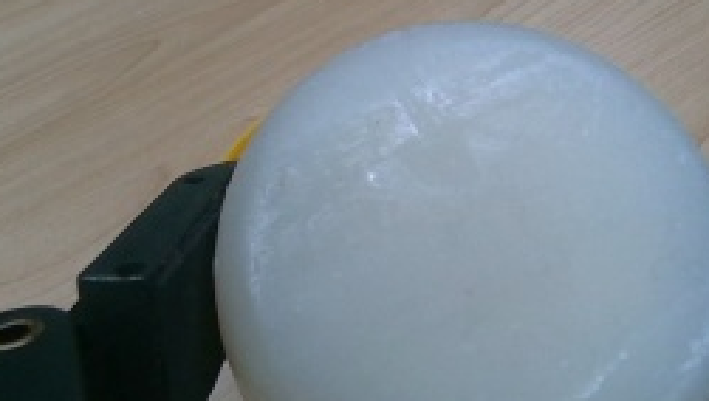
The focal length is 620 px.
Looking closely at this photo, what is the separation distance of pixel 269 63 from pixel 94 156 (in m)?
0.079

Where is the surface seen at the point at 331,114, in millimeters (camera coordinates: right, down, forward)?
(-3, -11, 76)

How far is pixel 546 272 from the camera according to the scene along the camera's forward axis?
6.7cm

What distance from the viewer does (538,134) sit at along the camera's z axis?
0.071 m

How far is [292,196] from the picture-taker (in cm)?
7.3

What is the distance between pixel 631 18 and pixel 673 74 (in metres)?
0.034

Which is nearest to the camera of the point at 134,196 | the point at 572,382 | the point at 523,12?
the point at 572,382

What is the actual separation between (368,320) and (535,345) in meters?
0.018

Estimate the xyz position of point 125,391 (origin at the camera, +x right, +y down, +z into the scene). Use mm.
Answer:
(-25, 21, 71)

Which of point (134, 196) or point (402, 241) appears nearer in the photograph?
point (402, 241)

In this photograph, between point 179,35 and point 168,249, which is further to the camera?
point 179,35

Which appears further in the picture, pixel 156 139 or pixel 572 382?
pixel 156 139

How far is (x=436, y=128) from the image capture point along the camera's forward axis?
0.073 m

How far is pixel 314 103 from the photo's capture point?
0.252ft

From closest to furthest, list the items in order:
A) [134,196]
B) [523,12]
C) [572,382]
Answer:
[572,382] → [134,196] → [523,12]

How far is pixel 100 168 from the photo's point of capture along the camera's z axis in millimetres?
244

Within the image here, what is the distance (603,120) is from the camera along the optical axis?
7.3cm

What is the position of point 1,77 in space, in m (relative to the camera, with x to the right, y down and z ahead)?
(-0.149, -0.052, 0.267)

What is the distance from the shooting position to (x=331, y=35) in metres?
0.267

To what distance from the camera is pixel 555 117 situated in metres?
0.072

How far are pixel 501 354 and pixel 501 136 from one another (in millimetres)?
25

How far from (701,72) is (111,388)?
260mm

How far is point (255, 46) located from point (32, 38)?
0.099 m
